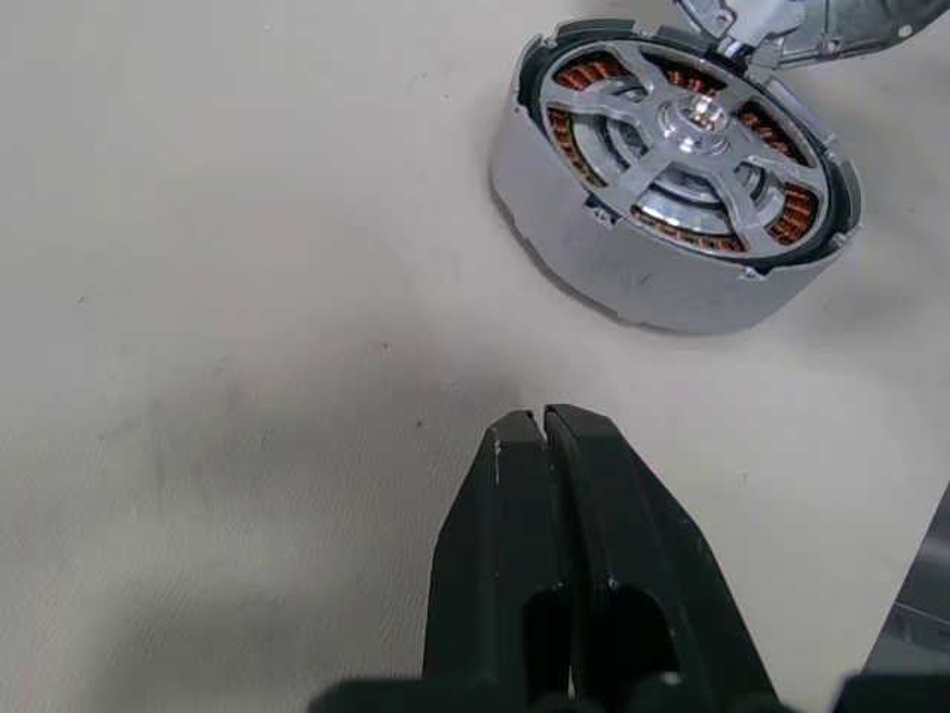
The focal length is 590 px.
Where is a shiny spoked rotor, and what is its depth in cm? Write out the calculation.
Location: (685, 152)
Endpoints: (541, 77), (825, 220)
Size in the image = √((825 - 541)² + (220 - 77)²) = 318 px
Real size ≈ 7.6 cm
Distance from the camera = focal length · real size / size in the image = 590 · 7.6 / 318 = 14.1 cm
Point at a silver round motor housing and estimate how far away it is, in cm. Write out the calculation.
Location: (671, 181)
Endpoints: (508, 99), (828, 265)
Size in the image = √((828 - 508)² + (265 - 99)²) = 360 px
Real size ≈ 8.1 cm
Distance from the camera = focal length · real size / size in the image = 590 · 8.1 / 360 = 13.3 cm
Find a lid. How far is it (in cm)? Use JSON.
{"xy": [766, 33], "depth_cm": 16.3}
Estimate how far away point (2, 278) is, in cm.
11.3
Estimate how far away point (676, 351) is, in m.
0.139
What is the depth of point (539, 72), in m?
0.144
